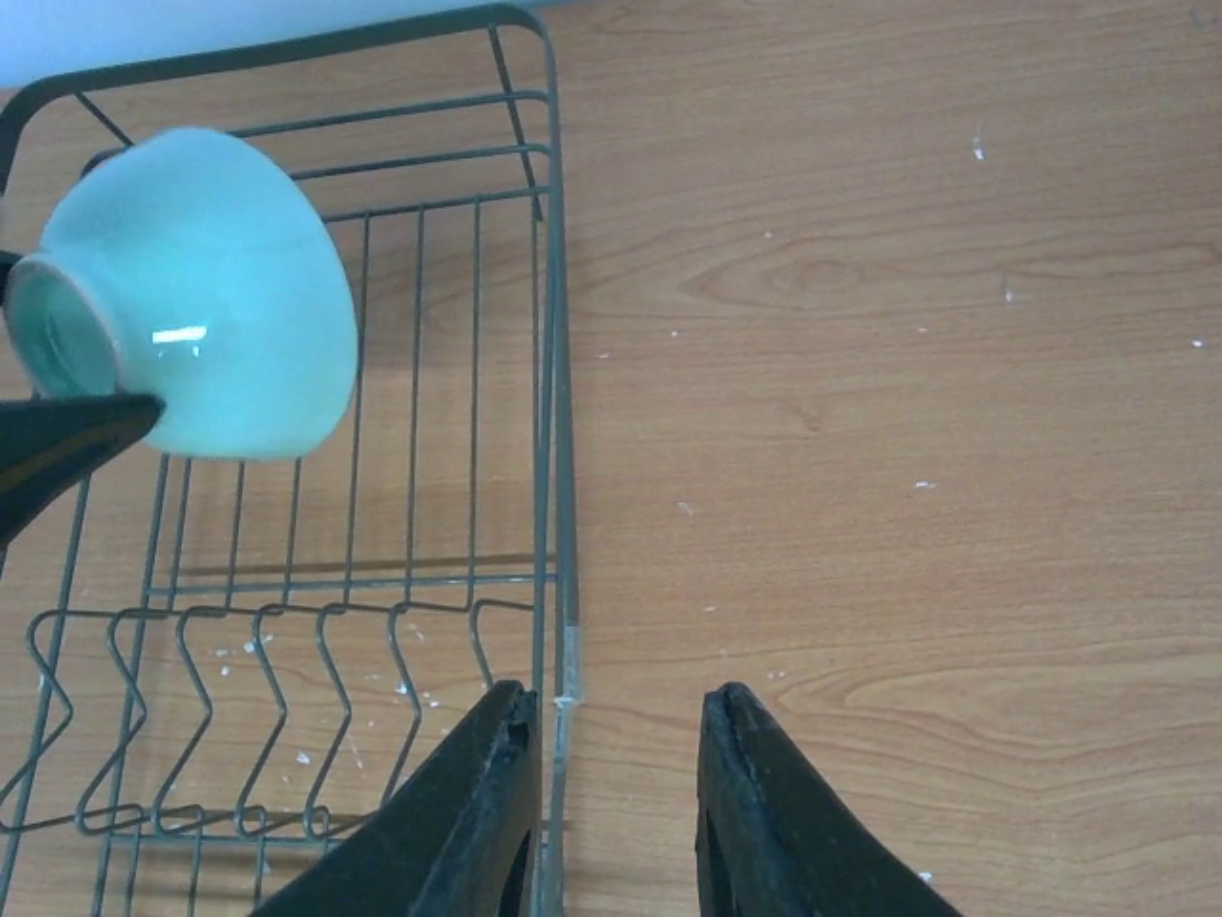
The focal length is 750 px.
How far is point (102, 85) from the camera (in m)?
0.33
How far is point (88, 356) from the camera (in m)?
0.23
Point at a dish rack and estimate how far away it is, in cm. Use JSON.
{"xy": [384, 554], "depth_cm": 35.6}
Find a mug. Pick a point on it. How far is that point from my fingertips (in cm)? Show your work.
Where the fingertips would meet: pixel (621, 709), depth ≈ 9.6 cm
Mug: pixel (184, 281), depth ≈ 22.1 cm
Forward = object depth − fingertip depth = 22.1 − 9.6 = 12.5 cm
Right of the fingertips ≈ -12.9 cm
Down from the fingertips ≈ -8.4 cm
Total distance = √(forward² + right² + down²) = √(12.5² + (-12.9)² + (-8.4)²) = 19.8 cm
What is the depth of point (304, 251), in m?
0.24
